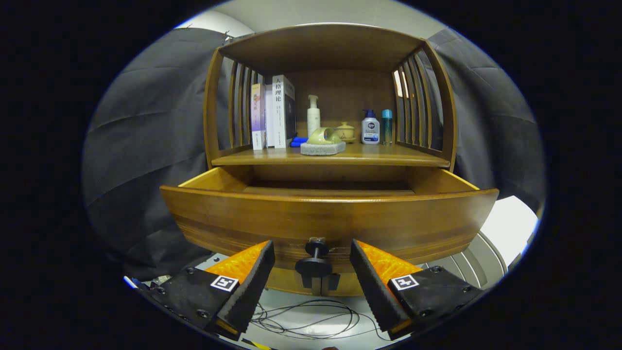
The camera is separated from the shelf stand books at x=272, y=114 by 17.0 inches.
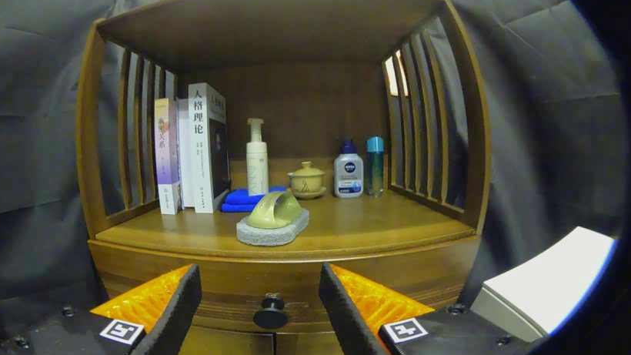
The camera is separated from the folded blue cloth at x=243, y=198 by 17.8 inches.
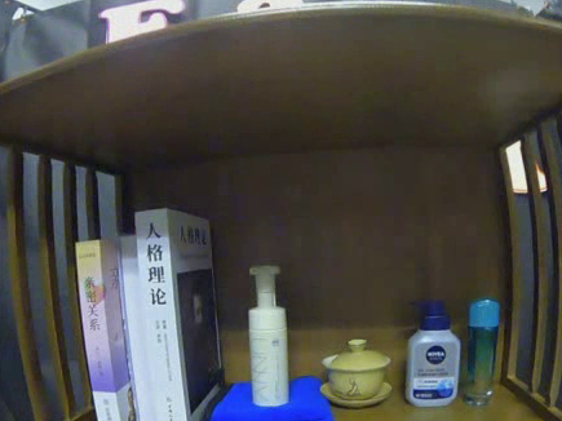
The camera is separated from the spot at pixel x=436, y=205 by 21.8 inches.
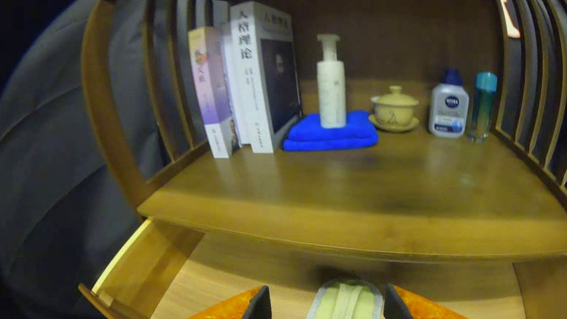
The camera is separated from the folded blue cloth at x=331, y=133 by 13.5 inches.
